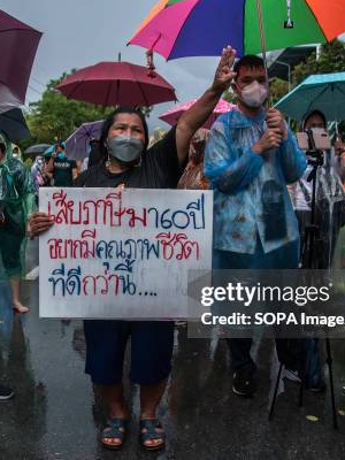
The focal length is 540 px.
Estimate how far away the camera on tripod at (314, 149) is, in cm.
352.2
